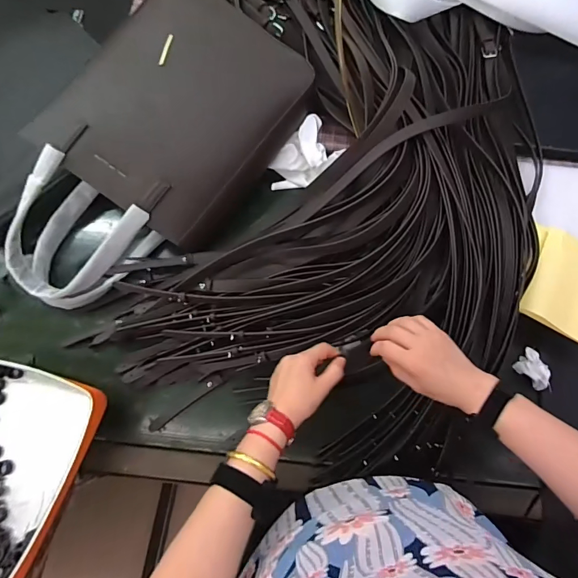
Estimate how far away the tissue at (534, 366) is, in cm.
60.2
